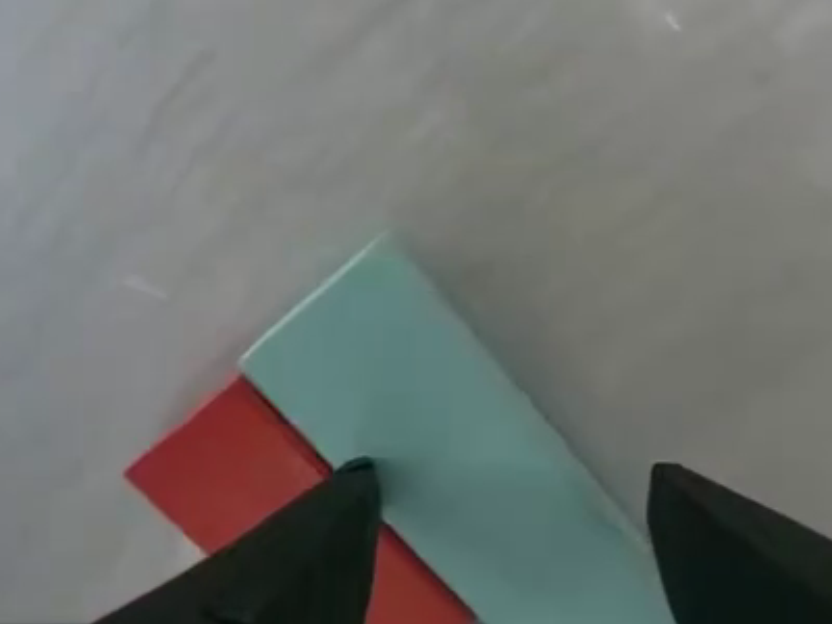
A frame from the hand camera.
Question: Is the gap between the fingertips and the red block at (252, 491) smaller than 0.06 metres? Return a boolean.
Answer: True

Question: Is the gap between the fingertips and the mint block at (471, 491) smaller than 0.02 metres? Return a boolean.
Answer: True

